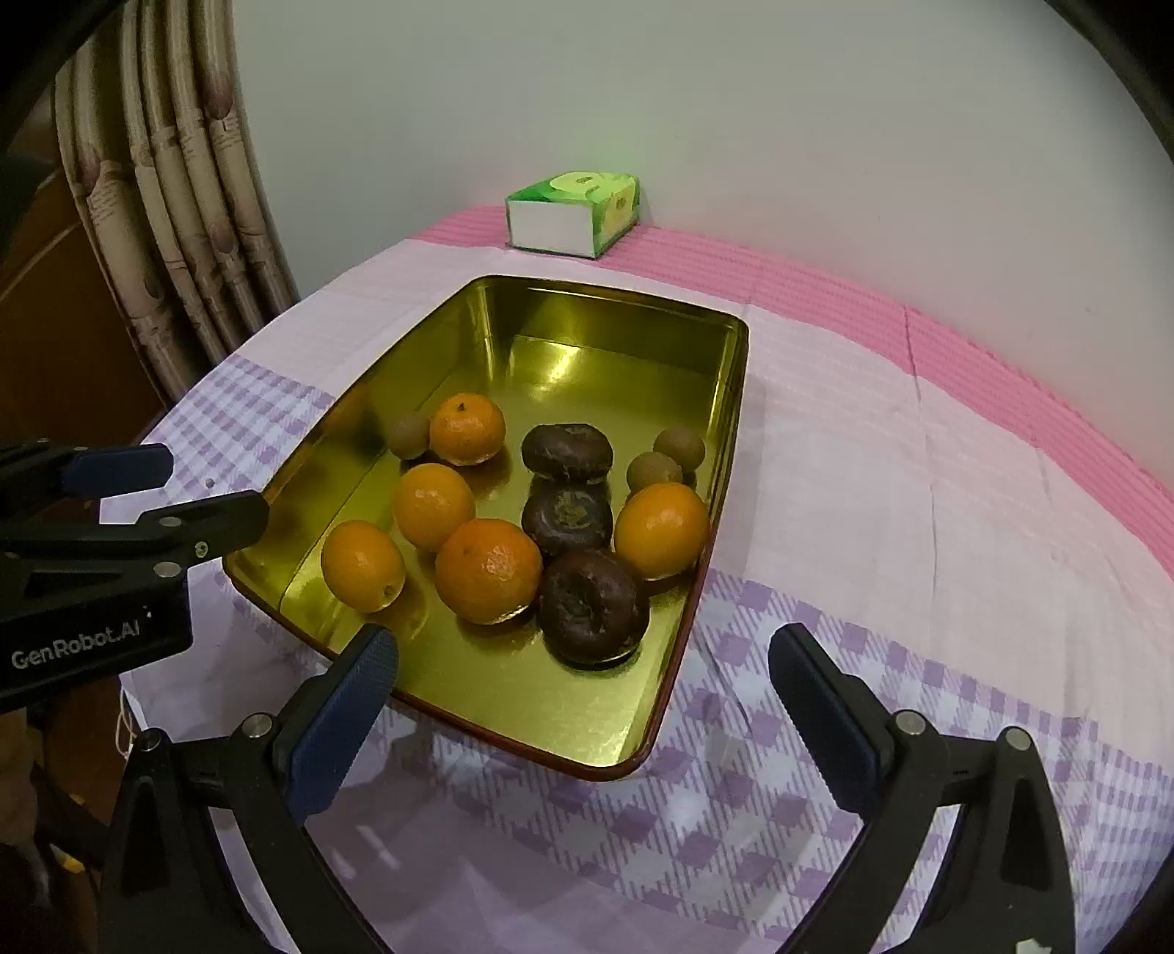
Estimate the dark fruit at x=593, y=604's real width, not how big it looks in the image. Use millimeters. Tell me briefly.
Answer: Looks like 40 mm.
Does the width of the orange at x=486, y=568 exceed 20 mm?
Answer: yes
